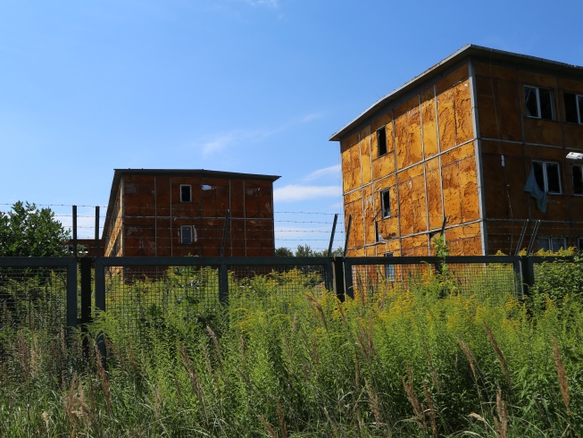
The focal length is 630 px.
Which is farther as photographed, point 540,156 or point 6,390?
point 540,156

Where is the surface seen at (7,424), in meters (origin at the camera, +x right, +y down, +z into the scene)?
(-2.11, 1.52, 4.71)

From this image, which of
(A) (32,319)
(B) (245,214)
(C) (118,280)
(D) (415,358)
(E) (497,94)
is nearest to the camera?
(D) (415,358)

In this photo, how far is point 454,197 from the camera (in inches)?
910

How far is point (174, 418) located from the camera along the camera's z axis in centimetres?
490

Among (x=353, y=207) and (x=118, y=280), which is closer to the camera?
(x=118, y=280)

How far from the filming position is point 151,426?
4572 mm

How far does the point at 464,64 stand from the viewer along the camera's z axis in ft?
74.2

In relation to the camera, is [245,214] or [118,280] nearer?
[118,280]

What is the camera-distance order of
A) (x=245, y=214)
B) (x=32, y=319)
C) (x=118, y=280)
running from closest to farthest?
(x=32, y=319) < (x=118, y=280) < (x=245, y=214)

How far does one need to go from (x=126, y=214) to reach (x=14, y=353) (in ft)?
106

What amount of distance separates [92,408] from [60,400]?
1.93m

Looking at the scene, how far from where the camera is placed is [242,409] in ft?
16.1

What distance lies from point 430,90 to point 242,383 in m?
21.3

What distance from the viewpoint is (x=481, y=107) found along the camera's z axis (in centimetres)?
2236

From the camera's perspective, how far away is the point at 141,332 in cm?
743

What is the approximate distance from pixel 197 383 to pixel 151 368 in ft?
9.27

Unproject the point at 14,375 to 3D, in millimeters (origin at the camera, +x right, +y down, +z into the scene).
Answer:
(-3010, 1704, 6903)

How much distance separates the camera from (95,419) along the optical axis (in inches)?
136

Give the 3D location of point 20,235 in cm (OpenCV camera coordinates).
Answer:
(-514, 31, 1202)

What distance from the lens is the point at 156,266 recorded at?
8830 mm

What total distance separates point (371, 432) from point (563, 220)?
21.5 meters

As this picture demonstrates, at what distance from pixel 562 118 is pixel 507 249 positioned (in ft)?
19.5
